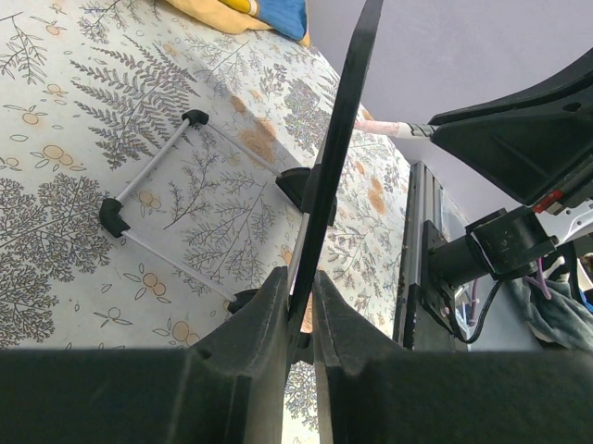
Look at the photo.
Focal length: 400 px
(1) Which one is farther, camera-wise: the point at [68, 266] or the point at [295, 218]?
Solution: The point at [295, 218].
(2) I need the actual distance from the point at [60, 260] to the point at [283, 65], not the on-screen one. I need it in inches.
Solution: 16.7 inches.
(3) For the point at [375, 322] and the point at [60, 260], whose distance to the camera is larger?
Solution: The point at [375, 322].
